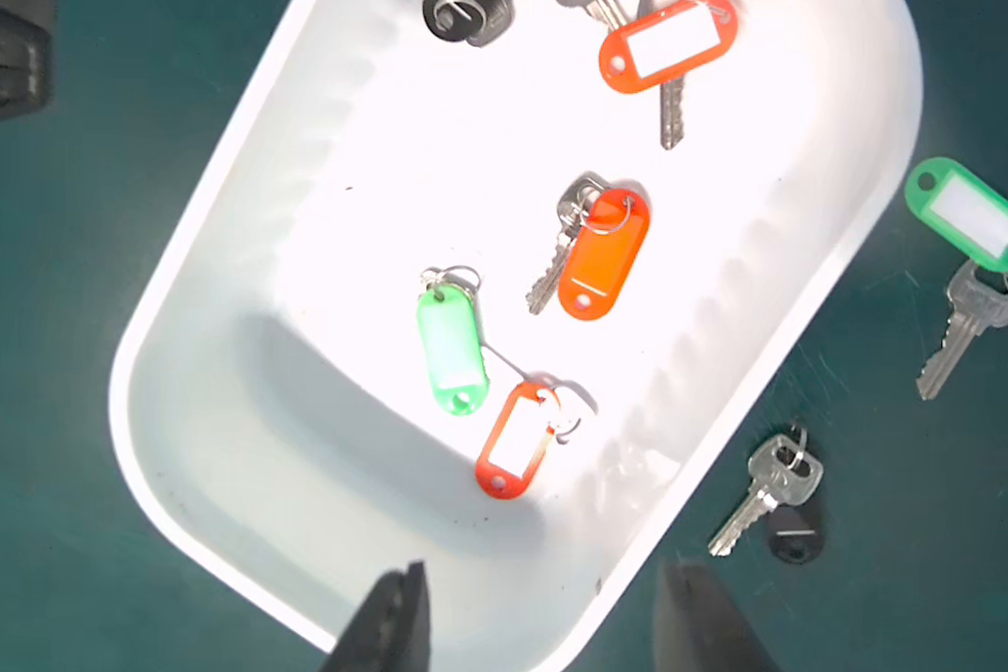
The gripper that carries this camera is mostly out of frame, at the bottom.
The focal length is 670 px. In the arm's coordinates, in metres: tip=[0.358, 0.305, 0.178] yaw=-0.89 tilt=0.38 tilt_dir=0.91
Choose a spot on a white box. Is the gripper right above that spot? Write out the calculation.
White box: at (236, 251)
Going straight down, the gripper lands at: (566, 351)
Gap right in the image ~ -0.111 m
Gap up in the image ~ 0.037 m
Image right, in the arm's axes = (cos(yaw), sin(yaw)) = (cos(-0.89), sin(-0.89)) = (0.629, -0.777)
Image up, in the arm's axes = (-sin(yaw), cos(yaw)) = (0.777, 0.629)
Move = gap right * image right + gap up * image up = -0.111 * (0.629, -0.777) + 0.037 * (0.777, 0.629) = (-0.041, 0.110) m
Goal = tip + move = (0.358, 0.305) + (-0.041, 0.110) = (0.317, 0.415) m
Length of the move = sqrt((-0.041)**2 + 0.110**2) = 0.117 m
Lined up (within 0.02 m)? 0.117 >= 0.02, so no
